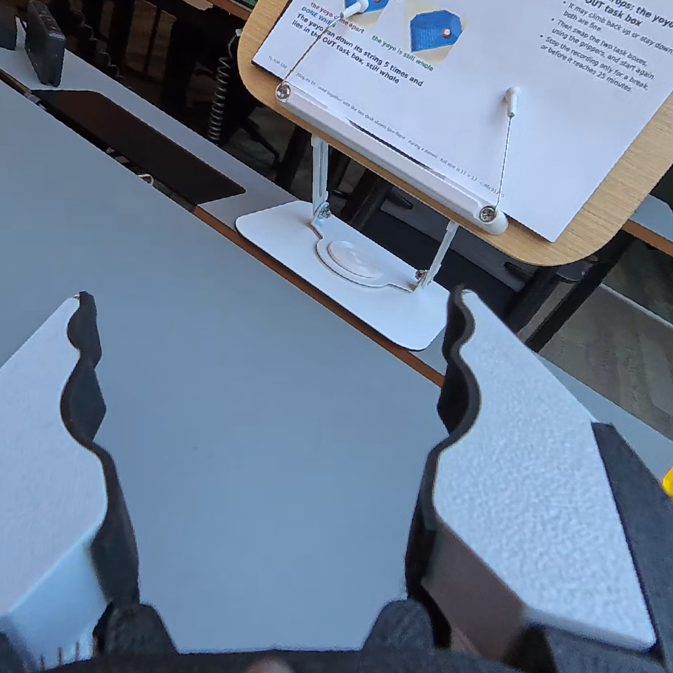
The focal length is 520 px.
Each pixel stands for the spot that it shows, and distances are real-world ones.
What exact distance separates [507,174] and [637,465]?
34.6cm

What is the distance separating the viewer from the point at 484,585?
67mm

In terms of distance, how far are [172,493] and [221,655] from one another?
8.96 inches

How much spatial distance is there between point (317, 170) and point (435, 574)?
1.558 feet

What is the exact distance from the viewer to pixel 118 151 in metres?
0.53

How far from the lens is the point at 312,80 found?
1.387 feet

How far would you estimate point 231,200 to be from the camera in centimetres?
55.9

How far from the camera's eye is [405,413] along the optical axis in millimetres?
405

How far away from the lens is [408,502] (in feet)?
1.10

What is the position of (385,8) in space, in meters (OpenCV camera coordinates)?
(0.034, -0.256, 0.411)

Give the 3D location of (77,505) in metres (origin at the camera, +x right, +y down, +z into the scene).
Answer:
(-0.037, 0.024, 0.070)

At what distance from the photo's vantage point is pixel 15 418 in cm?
8.3

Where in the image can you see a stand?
[661, 155]

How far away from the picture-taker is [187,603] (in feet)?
0.74

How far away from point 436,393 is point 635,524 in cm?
37.2
